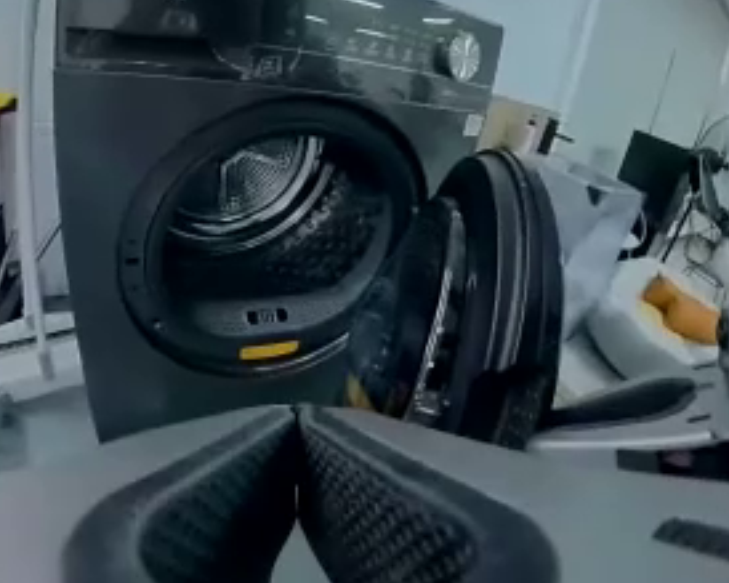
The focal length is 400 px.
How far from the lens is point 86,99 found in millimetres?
320

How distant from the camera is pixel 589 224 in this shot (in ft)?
5.143

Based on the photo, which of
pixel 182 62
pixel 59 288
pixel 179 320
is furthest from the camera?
pixel 59 288

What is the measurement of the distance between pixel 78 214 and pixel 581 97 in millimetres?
2797

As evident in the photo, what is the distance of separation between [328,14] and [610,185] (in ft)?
6.043

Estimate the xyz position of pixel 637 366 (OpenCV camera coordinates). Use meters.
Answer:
(1.334, 0.404, 1.885)

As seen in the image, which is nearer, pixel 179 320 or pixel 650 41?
pixel 179 320

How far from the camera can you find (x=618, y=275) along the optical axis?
2230mm

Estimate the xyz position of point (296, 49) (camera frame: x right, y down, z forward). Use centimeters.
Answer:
(-6.9, -26.7, 38.9)

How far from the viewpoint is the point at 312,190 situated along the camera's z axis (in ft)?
2.166

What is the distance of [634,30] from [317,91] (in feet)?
10.096

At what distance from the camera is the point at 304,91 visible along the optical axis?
16.64 inches

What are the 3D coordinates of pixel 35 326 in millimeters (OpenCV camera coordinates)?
(-658, 101, 670)

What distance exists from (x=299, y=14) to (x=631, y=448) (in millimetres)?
462

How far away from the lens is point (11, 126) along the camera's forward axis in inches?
28.76

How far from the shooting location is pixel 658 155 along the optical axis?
8.020 feet

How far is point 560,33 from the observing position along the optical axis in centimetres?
167.1

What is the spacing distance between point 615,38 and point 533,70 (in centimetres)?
112.9

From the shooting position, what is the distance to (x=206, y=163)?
1.418 feet

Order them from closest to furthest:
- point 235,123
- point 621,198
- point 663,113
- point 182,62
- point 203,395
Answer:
point 182,62 → point 235,123 → point 203,395 → point 621,198 → point 663,113

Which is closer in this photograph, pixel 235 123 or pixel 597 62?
pixel 235 123

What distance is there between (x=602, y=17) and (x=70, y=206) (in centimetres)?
288.7

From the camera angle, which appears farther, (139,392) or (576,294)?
(576,294)
